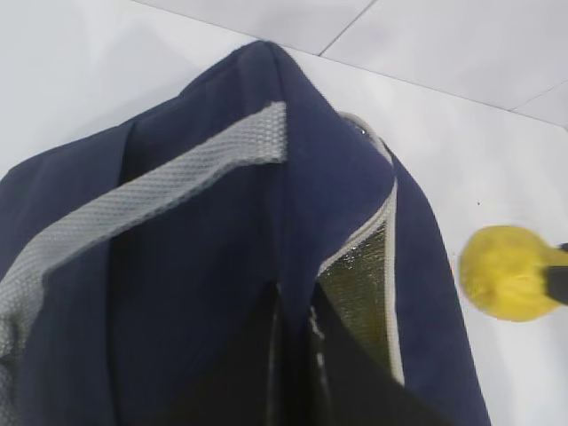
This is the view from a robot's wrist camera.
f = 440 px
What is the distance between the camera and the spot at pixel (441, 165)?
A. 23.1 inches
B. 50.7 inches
A
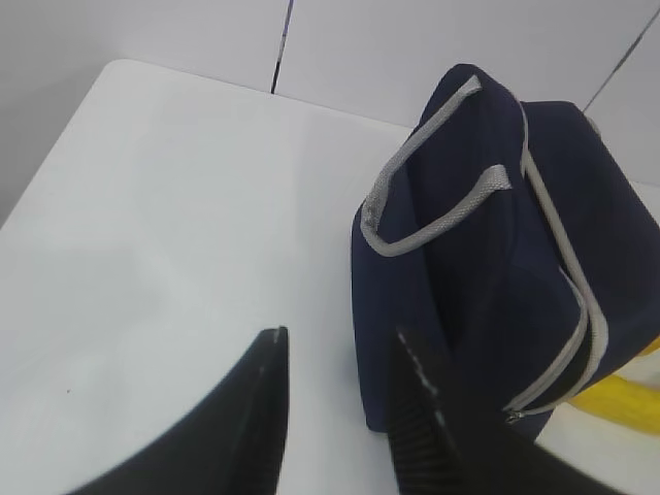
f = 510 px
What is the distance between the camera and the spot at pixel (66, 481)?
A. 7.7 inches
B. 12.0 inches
B
